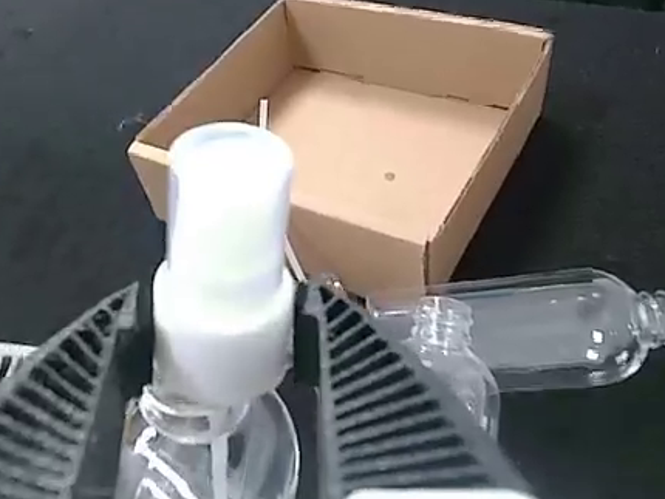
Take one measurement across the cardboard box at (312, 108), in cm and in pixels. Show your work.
True size: about 15.6 cm
Opposite edges: (208, 69), (501, 181)
Apparent size = sqrt((501 - 208)^2 + (181 - 69)^2) = 314 px
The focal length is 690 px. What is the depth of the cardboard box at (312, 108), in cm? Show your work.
Depth = focal length * true size / apparent size = 690 * 15.6 / 314 = 34.3 cm
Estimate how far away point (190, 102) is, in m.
0.358
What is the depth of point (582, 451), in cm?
24.5
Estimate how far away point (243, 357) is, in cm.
12.3
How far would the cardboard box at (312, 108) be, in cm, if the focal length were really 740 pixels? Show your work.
Depth = focal length * true size / apparent size = 740 * 15.6 / 314 = 36.8 cm
